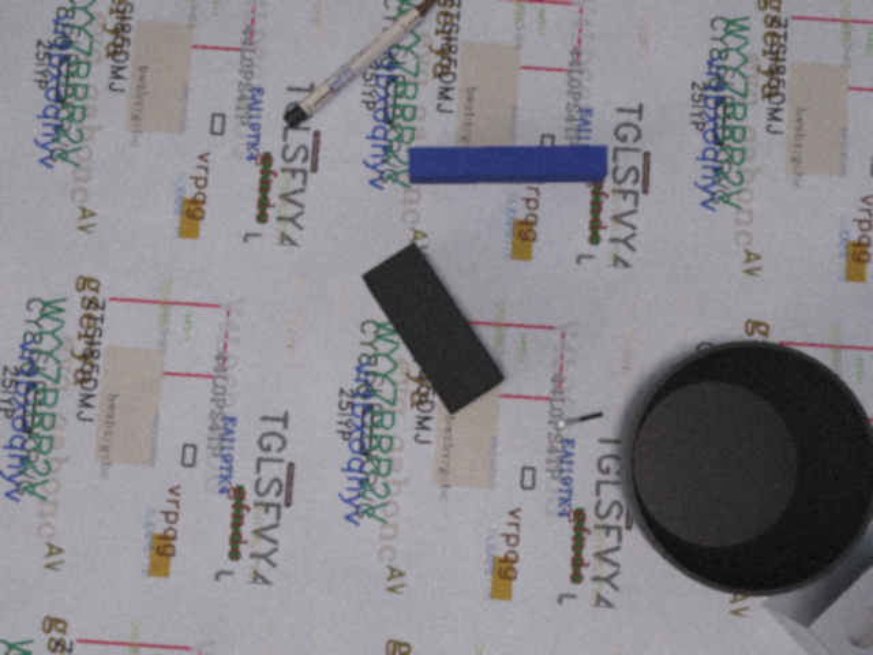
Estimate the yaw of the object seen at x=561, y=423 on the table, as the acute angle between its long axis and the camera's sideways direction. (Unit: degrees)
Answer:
14°
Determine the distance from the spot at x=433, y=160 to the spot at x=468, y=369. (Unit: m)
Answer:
0.111 metres
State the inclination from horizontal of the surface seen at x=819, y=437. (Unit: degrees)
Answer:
75°
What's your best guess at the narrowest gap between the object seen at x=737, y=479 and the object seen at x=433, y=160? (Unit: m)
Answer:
0.104 metres
